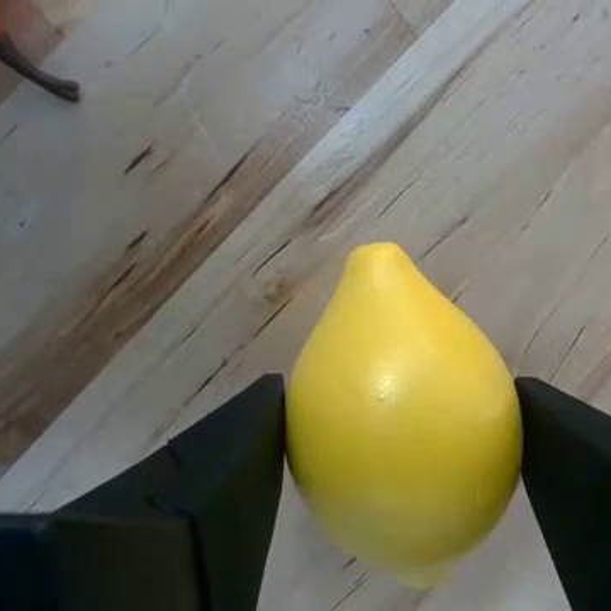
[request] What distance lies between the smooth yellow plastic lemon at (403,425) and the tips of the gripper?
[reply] Roughly 1.0 inches
